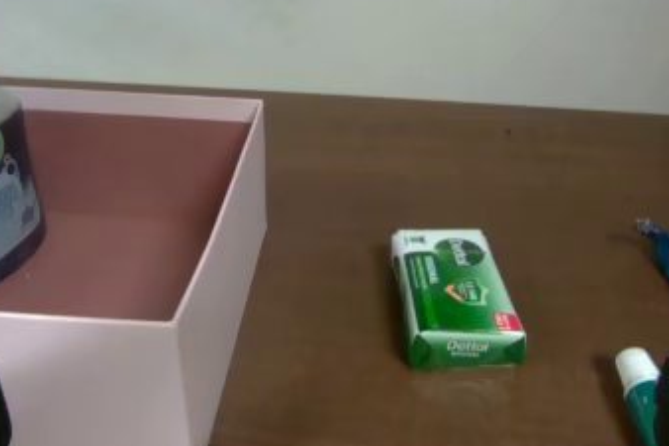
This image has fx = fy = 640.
To measure how far the green soap pack is from the gripper, holding the tape's zero end at the green soap pack, which way would the tape run as seen from the camera, right or left?
left
Which thirds line could the green soap pack reach without crossing the centre of the frame: right or left?
right
